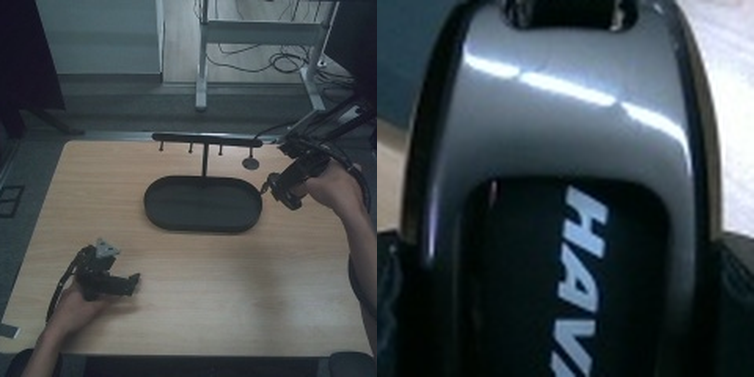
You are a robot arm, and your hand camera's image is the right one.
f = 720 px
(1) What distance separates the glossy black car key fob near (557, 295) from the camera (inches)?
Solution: 3.5 in
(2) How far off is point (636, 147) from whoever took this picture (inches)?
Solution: 3.4 in
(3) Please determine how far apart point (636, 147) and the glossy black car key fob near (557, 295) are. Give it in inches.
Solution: 0.8 in
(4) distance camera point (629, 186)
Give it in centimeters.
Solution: 8.6 cm
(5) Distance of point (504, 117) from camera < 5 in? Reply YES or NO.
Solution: YES
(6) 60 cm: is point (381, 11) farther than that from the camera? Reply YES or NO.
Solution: NO
